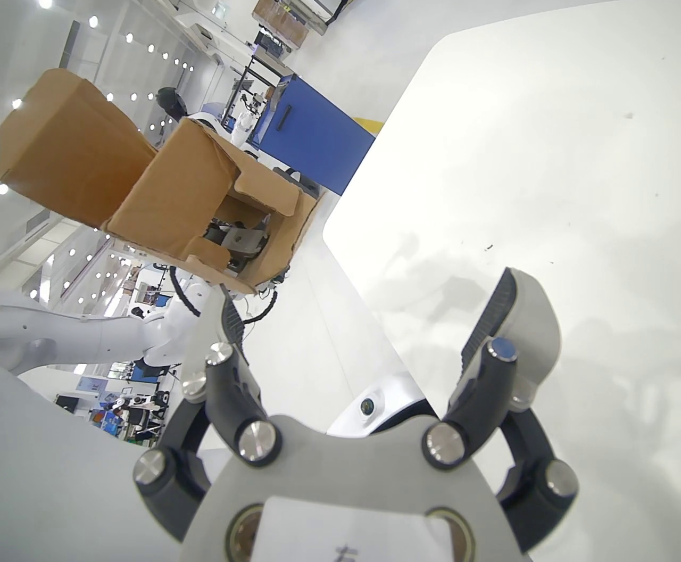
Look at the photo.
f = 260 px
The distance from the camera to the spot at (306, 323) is 79.7 inches.
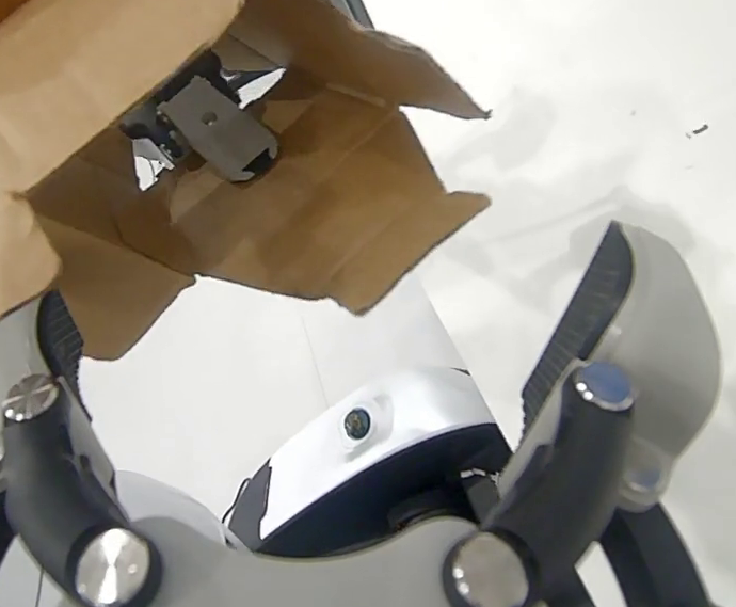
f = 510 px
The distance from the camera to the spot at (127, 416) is 90.1 inches.
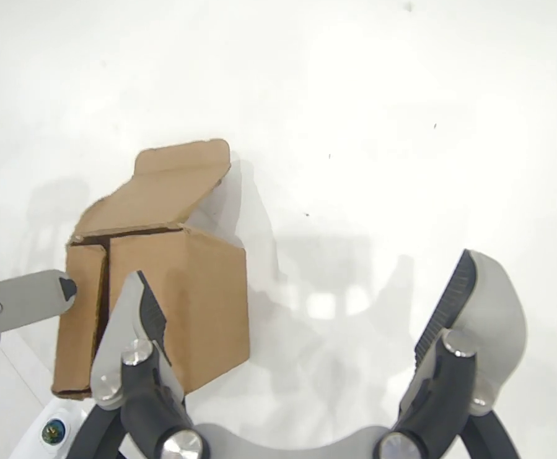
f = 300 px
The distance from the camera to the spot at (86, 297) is 5.9 inches.
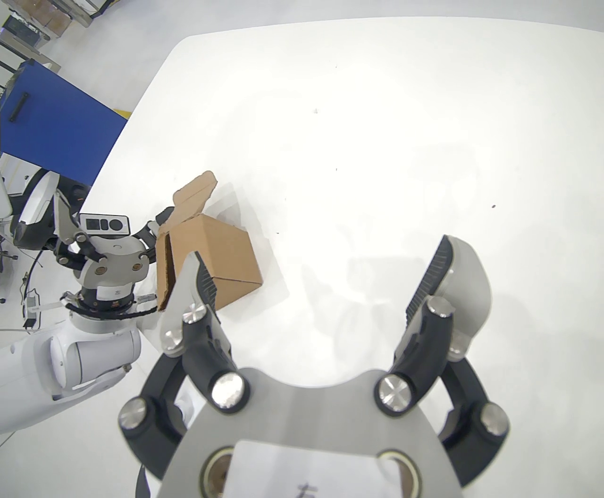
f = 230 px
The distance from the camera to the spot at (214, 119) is 15.9 inches.
